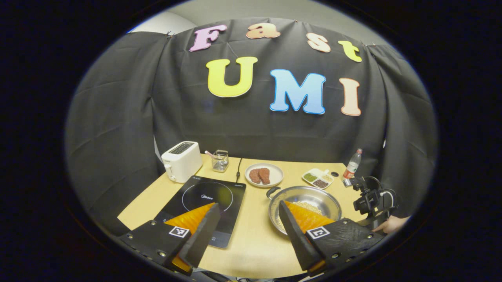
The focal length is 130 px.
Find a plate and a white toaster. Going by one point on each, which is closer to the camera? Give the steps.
Plate: at (276, 171), depth ≈ 71.2 cm
White toaster: at (182, 159), depth ≈ 54.6 cm
Depths: 54.6 < 71.2
Answer: white toaster
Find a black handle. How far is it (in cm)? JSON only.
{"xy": [272, 190], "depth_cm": 47.5}
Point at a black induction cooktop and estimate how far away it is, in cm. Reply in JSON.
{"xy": [202, 190], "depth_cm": 49.3}
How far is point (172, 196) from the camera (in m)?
0.48
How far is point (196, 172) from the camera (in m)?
0.69
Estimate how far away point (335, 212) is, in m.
0.33
